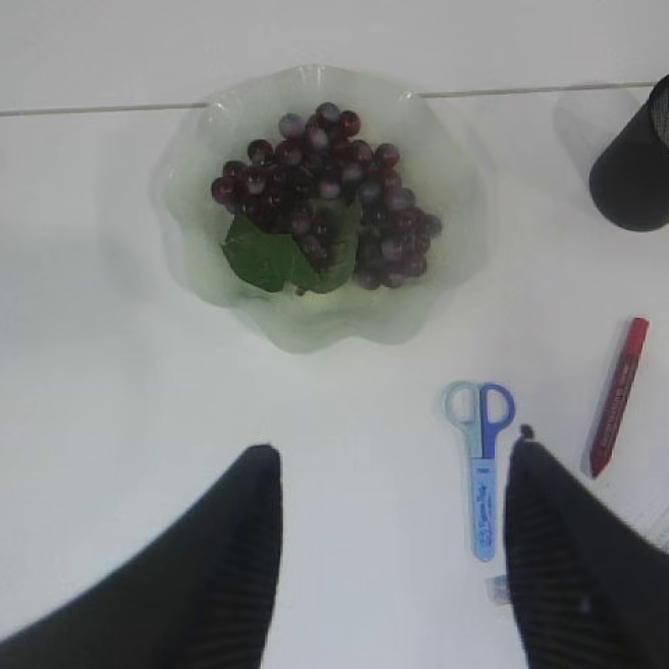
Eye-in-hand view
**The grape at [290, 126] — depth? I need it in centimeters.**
47.6 centimeters

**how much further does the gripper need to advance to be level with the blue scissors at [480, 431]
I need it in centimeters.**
33.0 centimeters

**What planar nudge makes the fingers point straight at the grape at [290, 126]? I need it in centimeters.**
Left by 6.9 centimeters, up by 2.1 centimeters

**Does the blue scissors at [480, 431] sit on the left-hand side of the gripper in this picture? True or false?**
False

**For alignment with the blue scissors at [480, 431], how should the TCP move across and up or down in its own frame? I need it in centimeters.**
Right by 6.6 centimeters, down by 18.6 centimeters

